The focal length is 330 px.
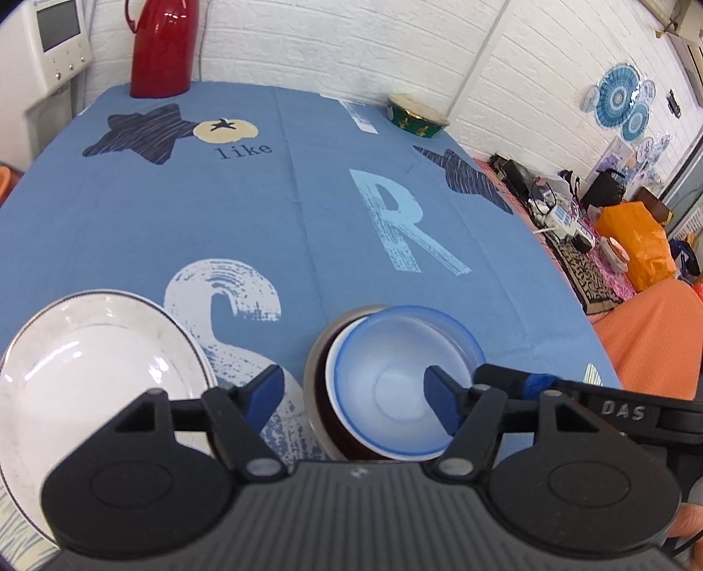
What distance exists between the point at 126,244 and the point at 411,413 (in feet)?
0.988

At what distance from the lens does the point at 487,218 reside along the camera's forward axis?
1.746ft

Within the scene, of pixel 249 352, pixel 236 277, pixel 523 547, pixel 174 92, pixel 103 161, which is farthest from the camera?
pixel 174 92

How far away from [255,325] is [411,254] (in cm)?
21.0

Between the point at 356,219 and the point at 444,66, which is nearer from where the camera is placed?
the point at 356,219

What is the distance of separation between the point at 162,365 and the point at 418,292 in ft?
0.855

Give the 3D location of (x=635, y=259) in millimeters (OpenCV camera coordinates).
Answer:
(1022, -123, 903)

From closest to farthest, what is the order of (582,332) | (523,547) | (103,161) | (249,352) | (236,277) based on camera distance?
(523,547), (249,352), (236,277), (103,161), (582,332)

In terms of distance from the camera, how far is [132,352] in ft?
0.602

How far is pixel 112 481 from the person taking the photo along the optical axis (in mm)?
43

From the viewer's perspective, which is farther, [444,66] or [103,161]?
[444,66]

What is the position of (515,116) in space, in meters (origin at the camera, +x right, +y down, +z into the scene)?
(0.495, -0.567, 0.861)

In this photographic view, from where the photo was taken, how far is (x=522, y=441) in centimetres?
26.8

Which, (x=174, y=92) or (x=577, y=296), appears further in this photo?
(x=577, y=296)

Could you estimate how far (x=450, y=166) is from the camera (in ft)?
2.067

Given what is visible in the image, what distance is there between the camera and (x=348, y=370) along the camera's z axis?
0.221 meters

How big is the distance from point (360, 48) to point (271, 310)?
68.9cm

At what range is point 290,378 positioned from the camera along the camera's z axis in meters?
0.243

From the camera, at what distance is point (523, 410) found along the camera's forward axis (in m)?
0.087

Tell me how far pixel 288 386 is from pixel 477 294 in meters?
0.257

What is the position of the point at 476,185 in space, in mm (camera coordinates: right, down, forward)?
(234, -220, 617)

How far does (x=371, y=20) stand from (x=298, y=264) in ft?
2.140

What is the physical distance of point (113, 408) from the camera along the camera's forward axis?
162 mm
